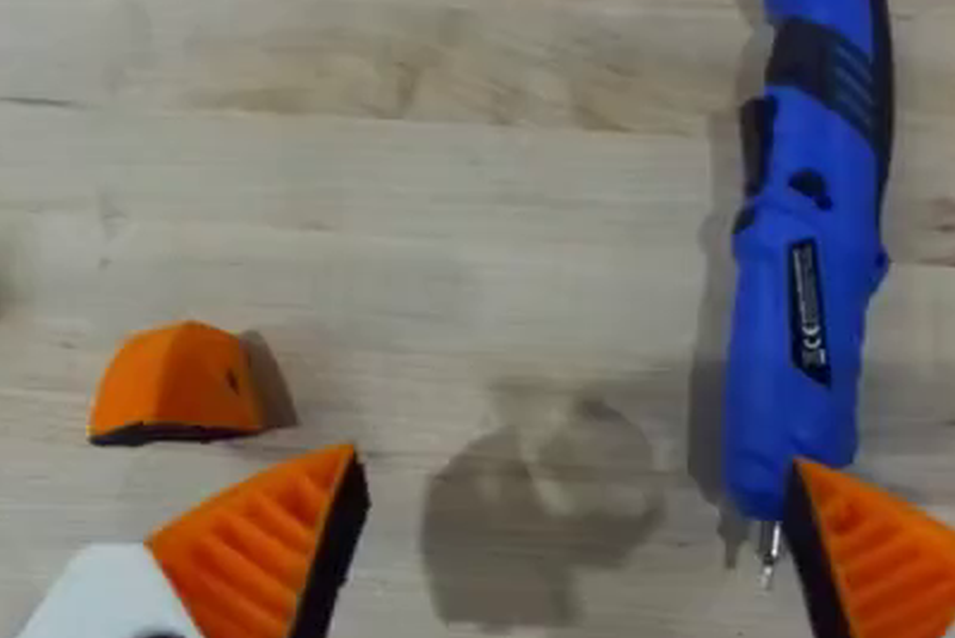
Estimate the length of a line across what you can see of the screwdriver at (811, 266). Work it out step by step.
Physical size: about 5.5 cm
Edge pixels: (735, 263), (887, 270)
Size in pixels = sqrt((887 - 735)^2 + (270 - 263)^2) = 152 px
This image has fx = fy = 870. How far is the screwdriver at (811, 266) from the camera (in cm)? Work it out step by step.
Distance from the camera = focal length * physical size / size in pixels = 870 * 5.5 / 152 = 31.5 cm
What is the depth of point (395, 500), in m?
0.34
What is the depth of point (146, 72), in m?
0.35
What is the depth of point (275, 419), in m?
0.34
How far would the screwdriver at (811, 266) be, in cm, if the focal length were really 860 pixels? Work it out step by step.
Distance from the camera = focal length * physical size / size in pixels = 860 * 5.5 / 152 = 31.1 cm
